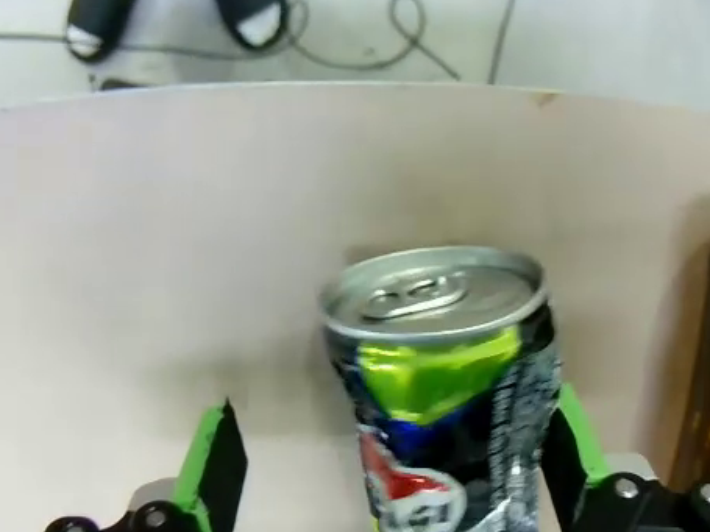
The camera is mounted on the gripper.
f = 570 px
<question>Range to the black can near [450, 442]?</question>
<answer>11.4 cm</answer>
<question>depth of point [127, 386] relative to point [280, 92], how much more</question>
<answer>2.4 cm</answer>
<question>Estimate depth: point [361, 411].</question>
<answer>11.8 cm</answer>
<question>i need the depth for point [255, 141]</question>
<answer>14.0 cm</answer>
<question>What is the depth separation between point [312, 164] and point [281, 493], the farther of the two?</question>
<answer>3.2 cm</answer>
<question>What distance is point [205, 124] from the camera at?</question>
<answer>13.9 cm</answer>
